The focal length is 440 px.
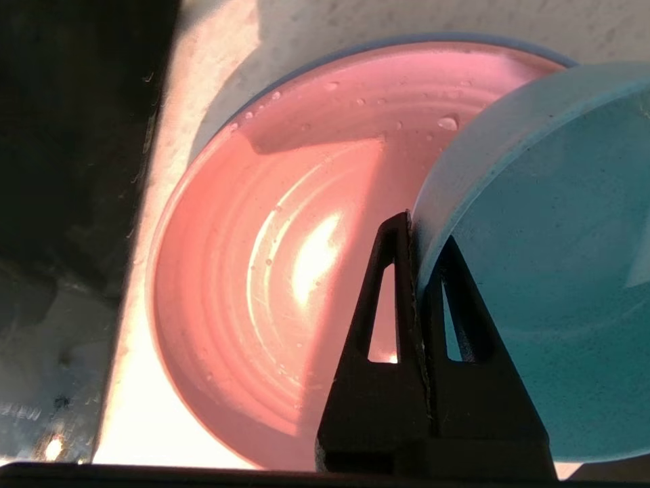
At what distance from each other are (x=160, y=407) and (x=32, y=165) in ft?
0.438

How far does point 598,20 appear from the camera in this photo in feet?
0.467

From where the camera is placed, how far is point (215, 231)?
16.3 cm

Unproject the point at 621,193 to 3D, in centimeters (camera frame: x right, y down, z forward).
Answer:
(9.8, -1.7, 13.6)

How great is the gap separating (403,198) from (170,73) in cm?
9.2

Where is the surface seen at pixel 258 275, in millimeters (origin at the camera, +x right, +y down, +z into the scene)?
(-26, 13, 183)

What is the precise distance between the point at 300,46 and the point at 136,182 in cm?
8.0

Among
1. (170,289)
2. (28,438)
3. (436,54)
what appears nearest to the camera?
(436,54)

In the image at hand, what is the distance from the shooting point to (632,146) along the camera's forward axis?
127mm

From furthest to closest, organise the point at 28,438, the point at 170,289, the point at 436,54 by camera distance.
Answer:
1. the point at 28,438
2. the point at 170,289
3. the point at 436,54

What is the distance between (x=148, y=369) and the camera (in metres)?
0.224

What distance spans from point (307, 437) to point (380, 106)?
0.509 feet

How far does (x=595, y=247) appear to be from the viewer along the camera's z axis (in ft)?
0.483

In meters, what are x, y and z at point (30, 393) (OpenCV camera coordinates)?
(-0.146, 0.074, 0.232)

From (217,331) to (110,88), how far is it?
0.316ft

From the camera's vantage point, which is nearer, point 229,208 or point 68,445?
point 229,208

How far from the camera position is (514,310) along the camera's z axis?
6.21 inches

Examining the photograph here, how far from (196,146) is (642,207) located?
6.16 inches

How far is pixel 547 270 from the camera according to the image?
153mm

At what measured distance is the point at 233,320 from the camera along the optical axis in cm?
18.6

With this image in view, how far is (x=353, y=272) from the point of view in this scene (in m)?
0.187

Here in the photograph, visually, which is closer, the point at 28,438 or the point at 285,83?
the point at 285,83

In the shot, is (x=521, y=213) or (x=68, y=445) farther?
(x=68, y=445)
